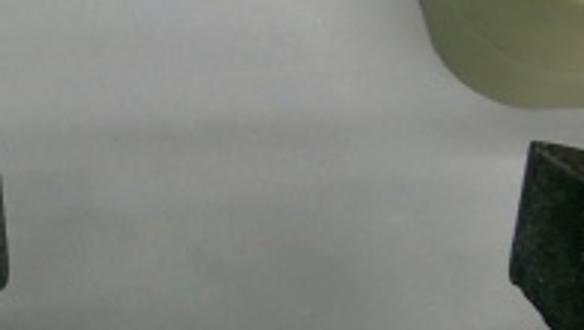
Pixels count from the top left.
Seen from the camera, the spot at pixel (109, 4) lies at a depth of 5.8 inches.
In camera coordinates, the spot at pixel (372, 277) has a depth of 5.1 inches.
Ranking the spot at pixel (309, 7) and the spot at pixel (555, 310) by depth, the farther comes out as the spot at pixel (309, 7).
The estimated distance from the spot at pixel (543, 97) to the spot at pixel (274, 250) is 2.8 inches.
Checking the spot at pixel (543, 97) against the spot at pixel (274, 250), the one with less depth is the spot at pixel (274, 250).
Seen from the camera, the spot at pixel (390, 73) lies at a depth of 6.1 inches.
